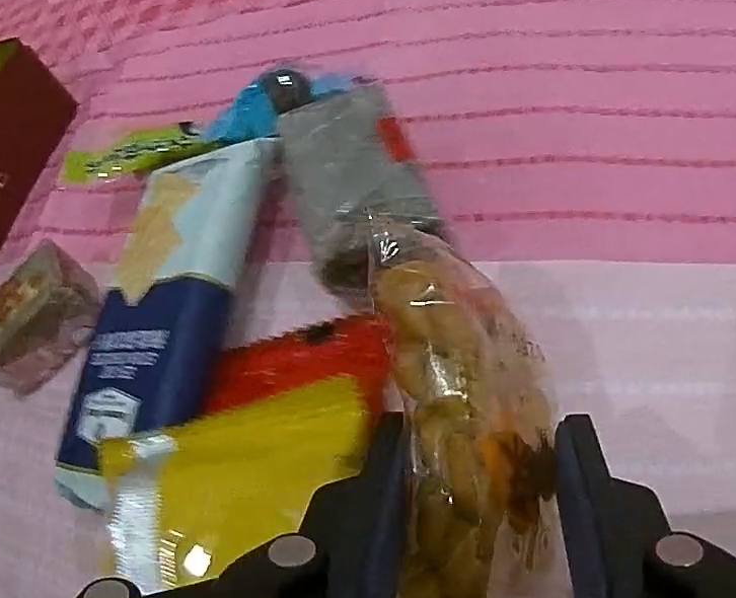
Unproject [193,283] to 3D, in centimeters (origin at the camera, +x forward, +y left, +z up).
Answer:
(17.3, 5.0, 0.4)

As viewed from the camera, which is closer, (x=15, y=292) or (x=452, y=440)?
(x=452, y=440)

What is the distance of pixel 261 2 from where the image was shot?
0.890ft

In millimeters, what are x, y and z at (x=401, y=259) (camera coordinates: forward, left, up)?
(128, -7, 8)

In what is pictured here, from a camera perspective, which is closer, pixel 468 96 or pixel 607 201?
pixel 607 201

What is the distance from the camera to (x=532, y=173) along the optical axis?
0.178 m

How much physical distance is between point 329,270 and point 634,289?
79 mm

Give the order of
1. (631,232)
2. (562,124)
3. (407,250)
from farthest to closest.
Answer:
1. (562,124)
2. (631,232)
3. (407,250)

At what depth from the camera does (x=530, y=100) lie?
19.0cm

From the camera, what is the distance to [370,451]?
104 mm

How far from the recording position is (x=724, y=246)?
0.147 meters

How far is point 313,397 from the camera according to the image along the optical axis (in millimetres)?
142

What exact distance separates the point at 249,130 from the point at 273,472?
4.56 inches

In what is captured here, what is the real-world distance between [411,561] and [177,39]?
0.880 feet

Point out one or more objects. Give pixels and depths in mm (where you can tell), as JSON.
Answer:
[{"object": "clear nut bag", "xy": [456, 395]}, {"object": "yellow packet", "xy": [244, 486], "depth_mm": 130}, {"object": "blue biscuit pack", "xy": [162, 334], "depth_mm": 168}, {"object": "red packet", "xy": [305, 370]}, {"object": "small wrapped sweet", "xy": [30, 315], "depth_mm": 195}, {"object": "grey packet", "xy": [349, 172], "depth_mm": 166}]

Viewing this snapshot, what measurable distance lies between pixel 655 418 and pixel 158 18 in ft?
1.001

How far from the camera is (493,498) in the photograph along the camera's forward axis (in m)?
0.102

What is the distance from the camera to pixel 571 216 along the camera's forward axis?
167 millimetres
